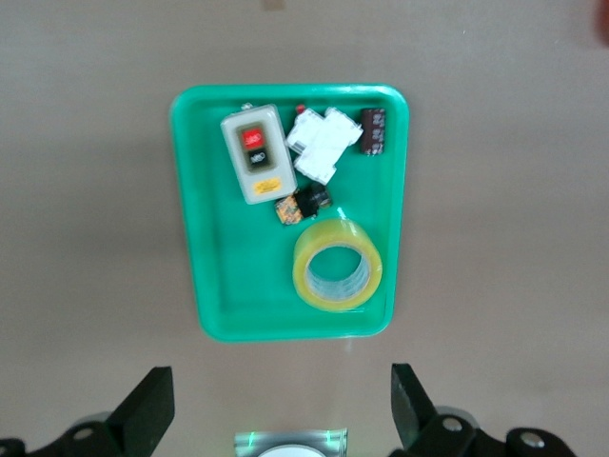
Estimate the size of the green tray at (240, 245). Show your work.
Physical size ≈ 33.1 cm
Opposite edges: (289, 85), (293, 338)
Apparent size = √((293 - 289)² + (338 - 85)²) = 253 px
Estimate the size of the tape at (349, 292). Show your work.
Physical size ≈ 11.8 cm
Opposite edges: (337, 219), (337, 310)
Apparent size = 310 - 219 = 91 px
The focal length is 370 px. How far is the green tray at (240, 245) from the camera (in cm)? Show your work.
Distance = focal length · physical size / apparent size = 370 · 33.1 / 253 = 48.4 cm
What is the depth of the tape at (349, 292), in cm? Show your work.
Distance = focal length · physical size / apparent size = 370 · 11.8 / 91 = 48.0 cm
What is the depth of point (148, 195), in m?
0.453
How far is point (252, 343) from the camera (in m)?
0.547
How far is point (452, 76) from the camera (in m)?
0.421
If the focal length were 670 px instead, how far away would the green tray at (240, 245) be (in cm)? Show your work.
Distance = focal length · physical size / apparent size = 670 · 33.1 / 253 = 87.7 cm
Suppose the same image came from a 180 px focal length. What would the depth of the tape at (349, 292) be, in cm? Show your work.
Distance = focal length · physical size / apparent size = 180 · 11.8 / 91 = 23.3 cm
